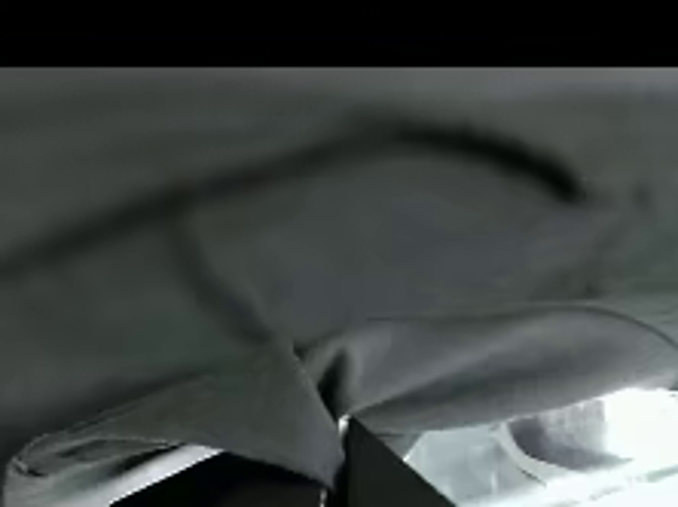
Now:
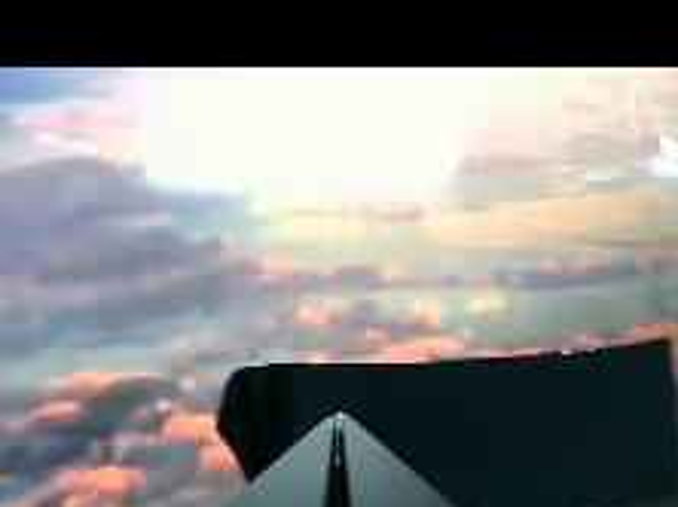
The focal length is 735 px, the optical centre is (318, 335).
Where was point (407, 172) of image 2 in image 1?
out of view
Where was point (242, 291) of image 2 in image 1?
out of view
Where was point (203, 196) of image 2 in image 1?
out of view
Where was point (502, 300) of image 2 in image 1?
out of view
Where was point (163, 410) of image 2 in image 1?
out of view
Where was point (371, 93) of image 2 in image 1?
out of view
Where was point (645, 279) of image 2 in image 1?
out of view
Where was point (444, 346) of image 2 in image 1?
out of view
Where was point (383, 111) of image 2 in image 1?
out of view
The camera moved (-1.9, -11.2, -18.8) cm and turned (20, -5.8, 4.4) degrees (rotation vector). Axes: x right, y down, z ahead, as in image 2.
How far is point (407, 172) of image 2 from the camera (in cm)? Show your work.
Match in image 1: out of view, so can't triangulate
Depth by eye ≈ 47.8 cm
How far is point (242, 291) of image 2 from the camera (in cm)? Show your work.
Match in image 1: out of view, so can't triangulate
Depth by eye ≈ 44.1 cm
